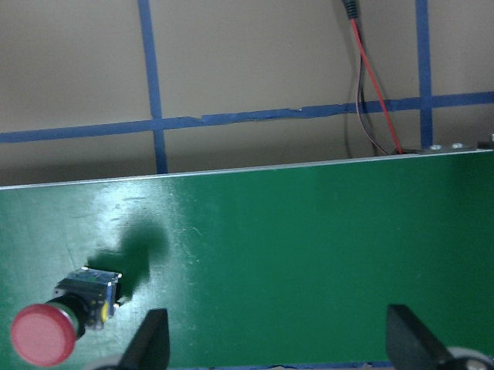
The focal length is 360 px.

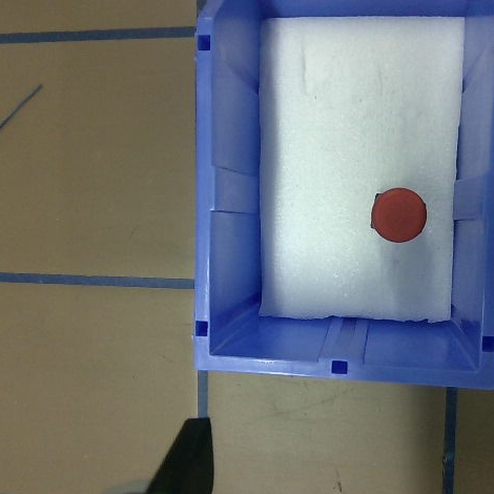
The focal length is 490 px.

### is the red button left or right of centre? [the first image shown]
Left.

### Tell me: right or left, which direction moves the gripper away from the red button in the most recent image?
Left.

